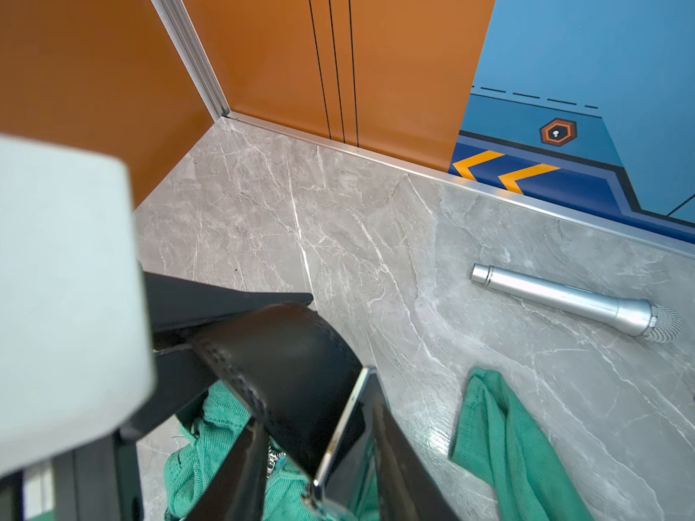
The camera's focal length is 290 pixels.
Q1. Find out if the buckle at [345, 429] is farther than 0.037 metres from the camera
Format: JSON
A1. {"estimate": true}

Q2. Need the closer of the surface at [401, 230] and the surface at [303, 134] to the camera. Format: JSON
A2. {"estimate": "surface at [401, 230]"}

Q3. What's the range from the camera to the surface at [660, 501]? Measure in metres. Format: JSON
A3. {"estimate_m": 0.358}

Q4. Quick check: how far is the surface at [299, 172] from the buckle at [345, 429]? Measure in metres. Format: JSON
A4. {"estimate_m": 0.589}

Q5. Work out which of the surface at [511, 74] and the surface at [533, 202] is closer to the camera. Format: JSON
A5. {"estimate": "surface at [511, 74]"}

Q6. In this picture, how far from the camera is the surface at [299, 172]? Measure in metres. Format: JSON
A6. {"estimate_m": 0.623}

